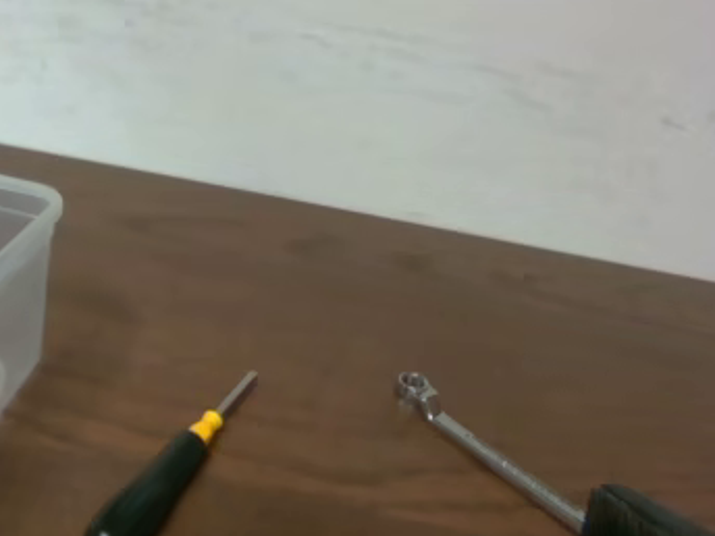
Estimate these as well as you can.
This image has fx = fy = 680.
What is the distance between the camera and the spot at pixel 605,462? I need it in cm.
39.9 centimetres

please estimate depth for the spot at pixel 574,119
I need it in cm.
58.5 centimetres

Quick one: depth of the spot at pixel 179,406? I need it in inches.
13.8 inches

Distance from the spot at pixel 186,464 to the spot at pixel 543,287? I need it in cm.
36.9 centimetres

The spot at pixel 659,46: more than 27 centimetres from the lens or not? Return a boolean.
true

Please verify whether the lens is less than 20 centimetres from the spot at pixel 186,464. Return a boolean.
false

